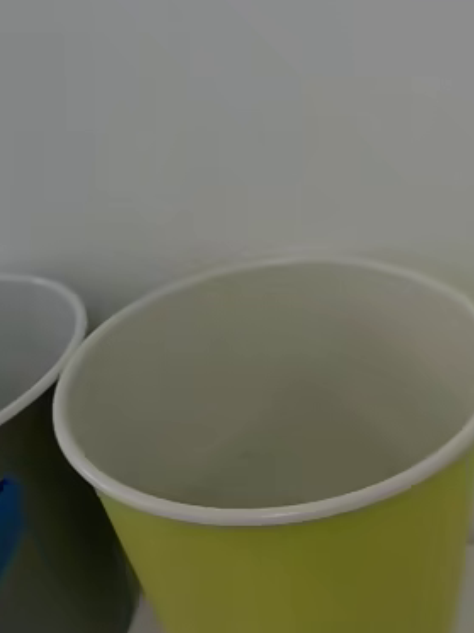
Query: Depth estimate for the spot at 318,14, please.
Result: It's about 333 mm away.
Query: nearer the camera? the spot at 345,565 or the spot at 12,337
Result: The spot at 345,565 is closest.
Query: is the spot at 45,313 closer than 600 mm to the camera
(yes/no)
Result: yes
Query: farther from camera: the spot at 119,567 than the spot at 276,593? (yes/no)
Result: yes
